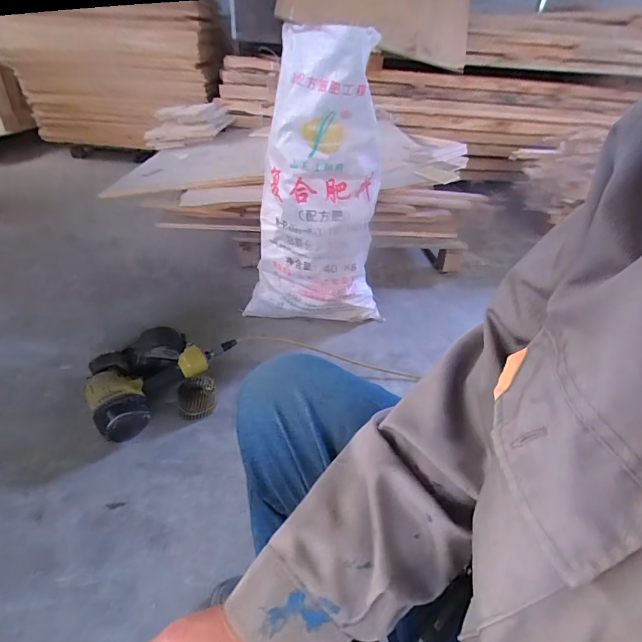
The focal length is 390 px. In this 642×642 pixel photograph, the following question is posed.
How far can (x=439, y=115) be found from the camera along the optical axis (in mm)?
2378

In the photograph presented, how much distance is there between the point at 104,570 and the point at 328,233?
0.886 m

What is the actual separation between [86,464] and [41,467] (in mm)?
113

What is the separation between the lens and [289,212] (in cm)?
107.5

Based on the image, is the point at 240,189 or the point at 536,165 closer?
the point at 240,189

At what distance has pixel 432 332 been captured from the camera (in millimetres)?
1413

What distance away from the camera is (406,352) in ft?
4.428

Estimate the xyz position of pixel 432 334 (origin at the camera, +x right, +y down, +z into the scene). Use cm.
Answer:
(40.4, 4.7, 140.8)

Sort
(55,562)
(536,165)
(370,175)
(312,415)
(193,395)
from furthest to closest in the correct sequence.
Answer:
(536,165) → (370,175) → (193,395) → (55,562) → (312,415)

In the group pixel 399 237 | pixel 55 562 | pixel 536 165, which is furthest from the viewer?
pixel 536 165

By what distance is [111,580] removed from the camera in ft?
2.299

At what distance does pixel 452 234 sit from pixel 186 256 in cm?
111.0

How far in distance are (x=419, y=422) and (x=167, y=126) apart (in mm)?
1979

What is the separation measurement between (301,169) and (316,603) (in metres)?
0.943

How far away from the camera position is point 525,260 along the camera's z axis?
0.271 m

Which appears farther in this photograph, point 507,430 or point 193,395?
point 193,395

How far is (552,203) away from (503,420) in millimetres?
2185

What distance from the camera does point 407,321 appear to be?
4.679ft

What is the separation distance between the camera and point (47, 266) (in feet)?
5.137

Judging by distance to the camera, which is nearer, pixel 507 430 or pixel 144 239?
pixel 507 430

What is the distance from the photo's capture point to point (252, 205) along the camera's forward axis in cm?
135.5

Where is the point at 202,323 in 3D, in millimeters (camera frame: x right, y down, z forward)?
(-414, 8, 1368)

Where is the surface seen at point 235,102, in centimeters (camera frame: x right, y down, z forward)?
(-45.8, -117.5, 209.5)
